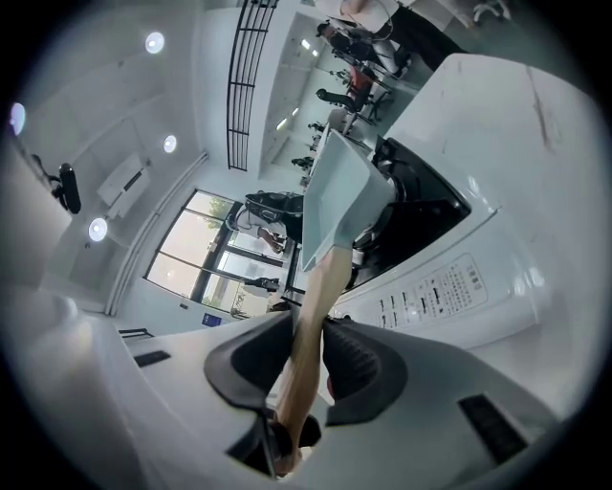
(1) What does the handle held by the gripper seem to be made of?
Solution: It seems to be made of light-colored wood.
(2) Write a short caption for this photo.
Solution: Gripper holding a tool in a bright room
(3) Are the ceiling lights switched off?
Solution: No, they are lit.
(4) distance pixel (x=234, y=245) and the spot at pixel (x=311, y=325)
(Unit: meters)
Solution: 4.70
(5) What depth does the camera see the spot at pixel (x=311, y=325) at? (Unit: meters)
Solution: 0.09
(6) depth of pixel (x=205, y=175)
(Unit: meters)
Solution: 4.59
